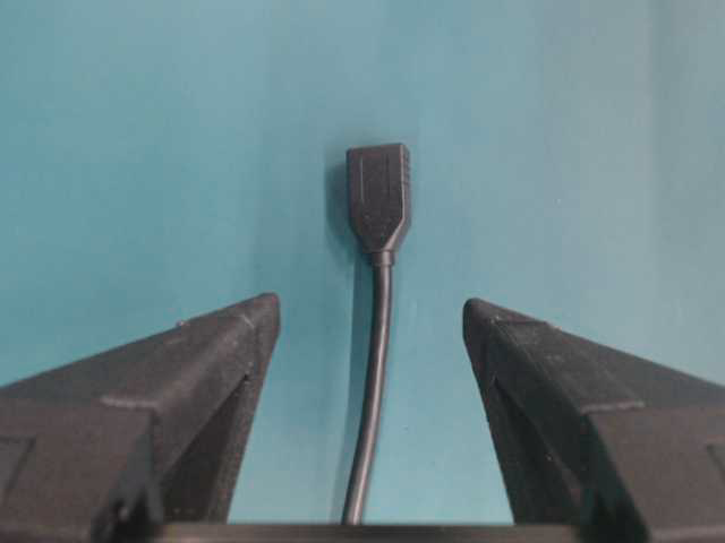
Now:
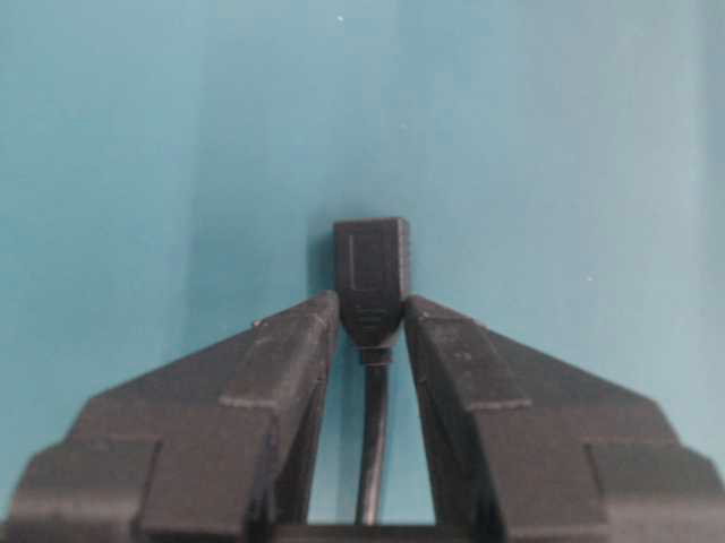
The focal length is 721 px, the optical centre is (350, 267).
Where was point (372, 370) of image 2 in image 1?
[378, 270]
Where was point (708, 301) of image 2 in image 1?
[660, 220]
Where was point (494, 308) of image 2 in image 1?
[480, 225]
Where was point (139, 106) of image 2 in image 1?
[185, 59]
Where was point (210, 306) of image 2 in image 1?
[241, 223]
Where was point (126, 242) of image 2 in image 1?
[171, 170]
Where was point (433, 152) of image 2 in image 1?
[429, 97]
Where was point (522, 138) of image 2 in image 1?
[503, 86]
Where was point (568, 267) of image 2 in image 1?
[542, 191]
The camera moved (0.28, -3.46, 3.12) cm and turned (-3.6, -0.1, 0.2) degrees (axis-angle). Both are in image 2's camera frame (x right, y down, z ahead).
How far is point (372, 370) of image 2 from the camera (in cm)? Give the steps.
Same point in image 1: (378, 270)
Lens distortion: small
With the camera's turn undone = (378, 270) rotated by (3.6, 0.1, -0.2) degrees = (379, 225)
Parallax in y = 225 - 370 = -145 px
Pixels from centre = 225 - 267 = -42 px
Depth = (focal length * move down - pixels from centre * move ahead) / parallax = (721 * (-3.46) - (-42) * 3.12) / (-145) = (-2494.66 - (-131.04)) / (-145) = -2363.62 / (-145) = 16.3 cm
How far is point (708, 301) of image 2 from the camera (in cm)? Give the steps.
Same point in image 1: (660, 220)
Lens distortion: small
With the camera's turn undone = (660, 220) rotated by (3.6, 0.1, -0.2) degrees = (663, 173)
Parallax in y = 173 - 301 = -128 px
Pixels from centre = 173 - 267 = -94 px
Depth = (focal length * move down - pixels from centre * move ahead) / parallax = (721 * (-3.46) - (-94) * 3.12) / (-128) = (-2494.66 - (-293.28)) / (-128) = -2201.38 / (-128) = 17.2 cm
